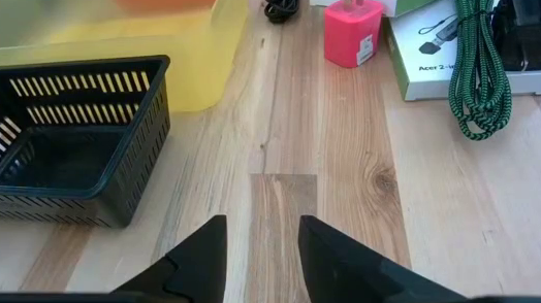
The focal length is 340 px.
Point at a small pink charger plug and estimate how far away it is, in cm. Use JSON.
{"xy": [352, 17], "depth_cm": 23.4}
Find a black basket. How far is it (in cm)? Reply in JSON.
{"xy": [36, 149], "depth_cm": 25.7}
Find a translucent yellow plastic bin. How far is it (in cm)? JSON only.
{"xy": [59, 22], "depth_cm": 39.6}
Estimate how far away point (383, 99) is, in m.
0.23
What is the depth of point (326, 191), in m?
0.19
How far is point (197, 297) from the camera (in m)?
0.06
